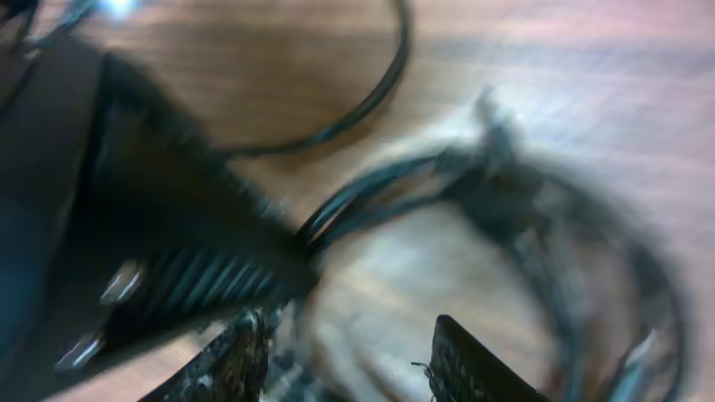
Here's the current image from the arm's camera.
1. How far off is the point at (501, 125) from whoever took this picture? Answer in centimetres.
14
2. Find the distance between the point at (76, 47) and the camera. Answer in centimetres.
7
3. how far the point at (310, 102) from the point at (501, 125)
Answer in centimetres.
8
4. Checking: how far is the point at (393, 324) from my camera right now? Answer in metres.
0.14
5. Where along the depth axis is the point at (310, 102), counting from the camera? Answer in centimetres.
16
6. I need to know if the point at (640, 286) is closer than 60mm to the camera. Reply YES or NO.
NO.
